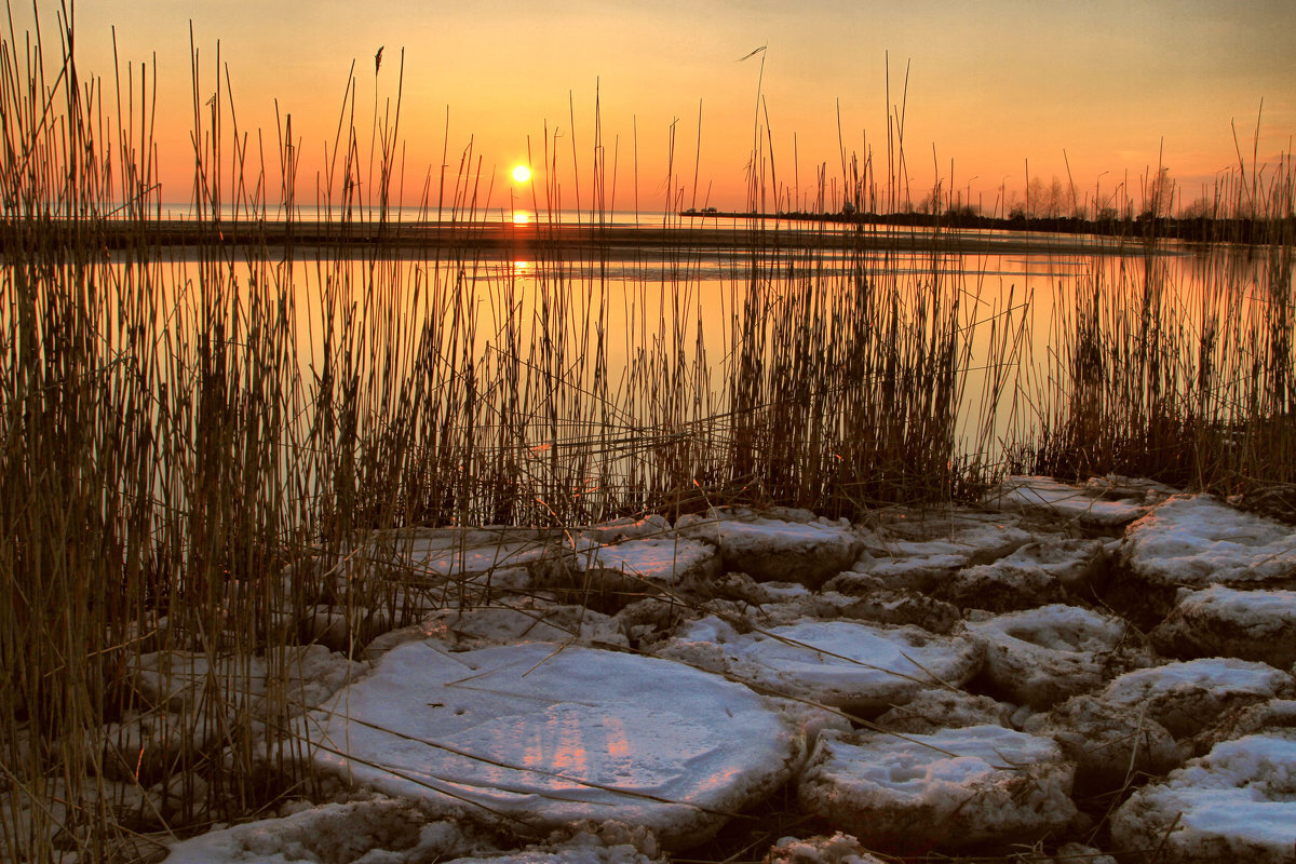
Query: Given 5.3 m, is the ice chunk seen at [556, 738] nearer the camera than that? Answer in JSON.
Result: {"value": true}
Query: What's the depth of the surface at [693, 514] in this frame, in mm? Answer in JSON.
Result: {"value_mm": 4476}
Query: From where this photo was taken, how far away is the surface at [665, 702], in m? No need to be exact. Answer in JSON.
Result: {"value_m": 3.25}
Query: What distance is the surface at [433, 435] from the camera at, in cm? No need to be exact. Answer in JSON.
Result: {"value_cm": 405}
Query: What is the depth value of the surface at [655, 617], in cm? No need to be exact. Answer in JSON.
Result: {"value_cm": 370}
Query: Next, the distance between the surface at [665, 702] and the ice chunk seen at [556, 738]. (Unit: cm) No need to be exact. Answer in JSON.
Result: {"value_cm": 31}
